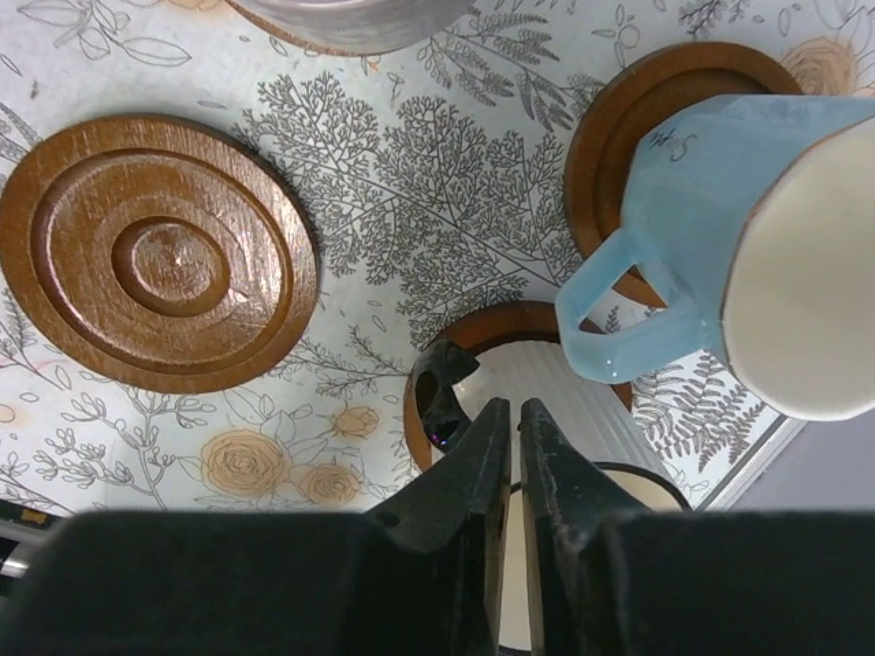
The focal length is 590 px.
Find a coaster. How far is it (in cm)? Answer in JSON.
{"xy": [692, 71], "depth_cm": 22.7}
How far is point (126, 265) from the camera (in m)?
0.223
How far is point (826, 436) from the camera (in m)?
0.372
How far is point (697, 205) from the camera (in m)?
0.156
